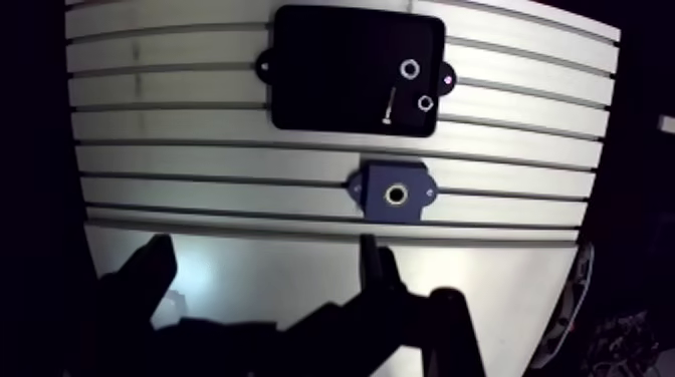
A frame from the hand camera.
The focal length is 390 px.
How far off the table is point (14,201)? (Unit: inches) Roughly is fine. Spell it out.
four inches
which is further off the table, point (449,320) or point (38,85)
point (449,320)
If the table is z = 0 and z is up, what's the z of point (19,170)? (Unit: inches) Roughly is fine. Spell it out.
three inches
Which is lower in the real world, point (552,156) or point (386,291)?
point (552,156)
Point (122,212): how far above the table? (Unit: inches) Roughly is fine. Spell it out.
zero inches
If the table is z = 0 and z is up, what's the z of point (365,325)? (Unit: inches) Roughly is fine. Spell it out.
fifteen inches
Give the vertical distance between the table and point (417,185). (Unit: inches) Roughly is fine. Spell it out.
one inch
